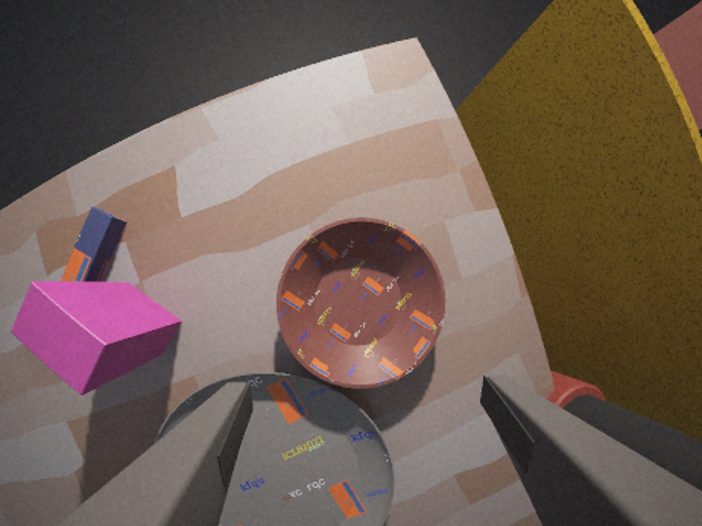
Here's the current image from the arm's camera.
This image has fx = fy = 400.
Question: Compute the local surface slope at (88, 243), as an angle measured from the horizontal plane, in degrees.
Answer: approximately 1 degree

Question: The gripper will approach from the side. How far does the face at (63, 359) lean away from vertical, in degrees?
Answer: approximately 90 degrees

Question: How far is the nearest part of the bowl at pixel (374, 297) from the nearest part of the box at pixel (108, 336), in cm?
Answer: approximately 9 centimetres

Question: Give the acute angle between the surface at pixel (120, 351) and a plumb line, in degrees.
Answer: approximately 0 degrees

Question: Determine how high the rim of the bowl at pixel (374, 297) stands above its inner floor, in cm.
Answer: approximately 3 centimetres

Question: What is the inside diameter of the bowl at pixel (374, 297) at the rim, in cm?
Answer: approximately 14 centimetres

